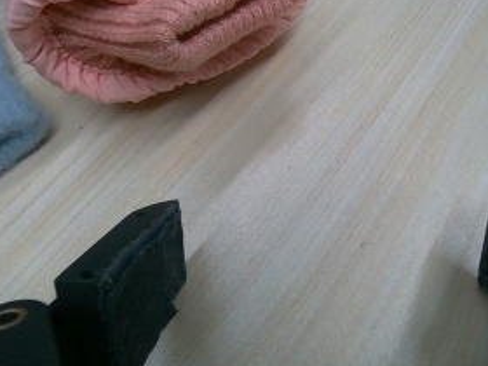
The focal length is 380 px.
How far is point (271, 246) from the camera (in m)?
0.108
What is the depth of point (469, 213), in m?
0.114
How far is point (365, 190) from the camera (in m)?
0.117
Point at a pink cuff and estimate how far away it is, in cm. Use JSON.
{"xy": [147, 42], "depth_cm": 9.2}
